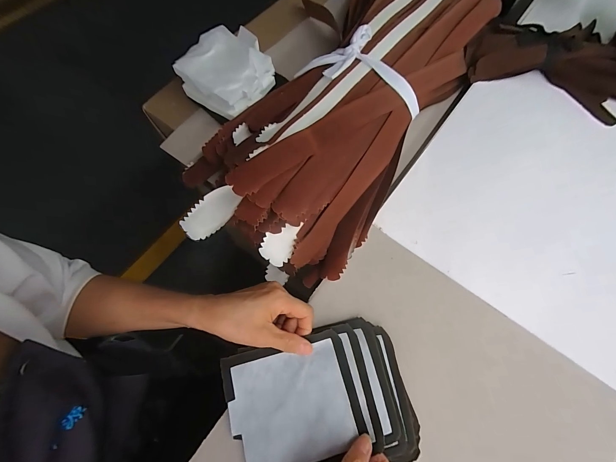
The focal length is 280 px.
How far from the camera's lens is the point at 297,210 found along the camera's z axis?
31.7 centimetres

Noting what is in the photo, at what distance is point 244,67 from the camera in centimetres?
43.3

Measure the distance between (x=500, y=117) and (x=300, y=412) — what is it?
0.51m

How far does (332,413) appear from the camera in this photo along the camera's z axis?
0.29 meters

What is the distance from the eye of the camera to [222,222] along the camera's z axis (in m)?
0.34

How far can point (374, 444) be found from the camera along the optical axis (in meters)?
0.28

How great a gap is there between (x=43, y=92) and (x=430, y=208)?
2180 mm

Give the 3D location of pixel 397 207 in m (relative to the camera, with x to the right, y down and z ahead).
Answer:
(0.129, -0.033, 0.398)

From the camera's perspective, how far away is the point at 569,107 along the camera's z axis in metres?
0.47

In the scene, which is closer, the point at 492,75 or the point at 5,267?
the point at 5,267

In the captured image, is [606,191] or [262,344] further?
[606,191]

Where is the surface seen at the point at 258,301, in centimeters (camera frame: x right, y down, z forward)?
(-5.3, 7.5, 29.9)

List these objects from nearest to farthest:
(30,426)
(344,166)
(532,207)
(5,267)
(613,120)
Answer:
1. (30,426)
2. (5,267)
3. (344,166)
4. (532,207)
5. (613,120)

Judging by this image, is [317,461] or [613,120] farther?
[613,120]

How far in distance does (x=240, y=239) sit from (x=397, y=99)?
817mm

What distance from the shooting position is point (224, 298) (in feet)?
0.99

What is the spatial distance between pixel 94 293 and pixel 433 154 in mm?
487

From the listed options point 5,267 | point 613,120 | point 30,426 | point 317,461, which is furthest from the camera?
point 613,120

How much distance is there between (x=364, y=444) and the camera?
27.2 cm

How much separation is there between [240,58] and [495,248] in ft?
1.56

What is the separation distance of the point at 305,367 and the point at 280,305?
77mm

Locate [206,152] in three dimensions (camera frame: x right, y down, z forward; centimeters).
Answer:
(-15.7, -12.1, 43.2)

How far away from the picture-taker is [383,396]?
0.31 m
